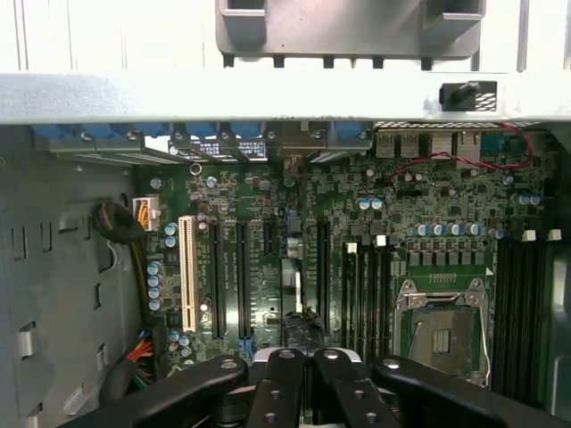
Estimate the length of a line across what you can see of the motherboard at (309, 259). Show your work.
Actual span ~ 27.5 cm
Edges: (147, 259), (498, 259)
Apparent span = 498 - 147 = 351 px
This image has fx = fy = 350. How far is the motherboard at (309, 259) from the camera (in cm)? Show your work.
Distance = focal length * actual span / apparent span = 350 * 27.5 / 351 = 27.4 cm
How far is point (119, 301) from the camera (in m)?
0.239
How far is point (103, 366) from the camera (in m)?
0.215
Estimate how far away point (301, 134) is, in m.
0.155
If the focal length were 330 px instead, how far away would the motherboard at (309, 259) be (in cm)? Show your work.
Distance = focal length * actual span / apparent span = 330 * 27.5 / 351 = 25.9 cm
